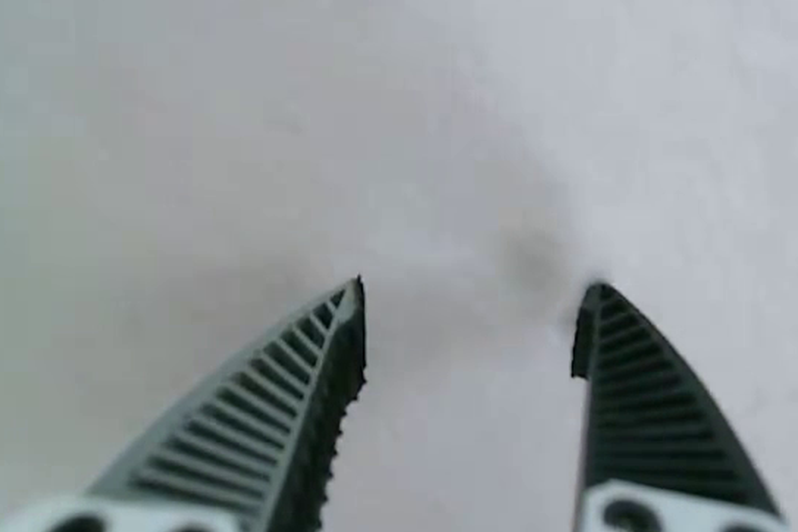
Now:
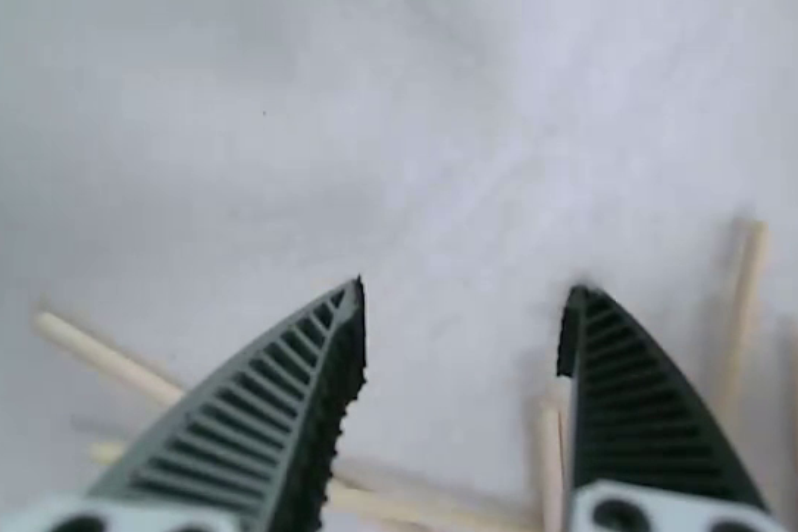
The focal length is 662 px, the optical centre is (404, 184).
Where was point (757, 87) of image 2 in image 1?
out of view
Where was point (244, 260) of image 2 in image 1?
[762, 415]
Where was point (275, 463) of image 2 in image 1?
on the gripper
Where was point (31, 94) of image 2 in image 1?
[501, 250]
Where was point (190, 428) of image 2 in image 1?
on the gripper
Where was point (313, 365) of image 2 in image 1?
on the gripper
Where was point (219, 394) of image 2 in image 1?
on the gripper
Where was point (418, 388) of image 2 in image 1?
out of view
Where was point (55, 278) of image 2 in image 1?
[529, 455]
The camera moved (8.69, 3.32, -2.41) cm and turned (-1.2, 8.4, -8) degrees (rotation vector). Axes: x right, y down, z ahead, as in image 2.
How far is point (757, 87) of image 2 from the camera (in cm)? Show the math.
Match in image 1: out of view, so can't triangulate
Depth: about 16.3 cm
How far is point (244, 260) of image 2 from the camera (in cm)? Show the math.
Match in image 1: (762, 415)
Lens distortion: small
Without the rotation = (762, 415) rotated by (1.2, -8.4, 8) degrees = (612, 424)
Shift in x = 612 - 244 = 368 px
Pixels from centre = 612 - 404 = 208 px
Depth = (focal length * move right - pixels from centre * move ahead) / shift = (662 * 8.69 - 208 * (-2.41)) / 368 = (5752.78 - (-501.28)) / 368 = 6254.06 / 368 = 17.0 cm
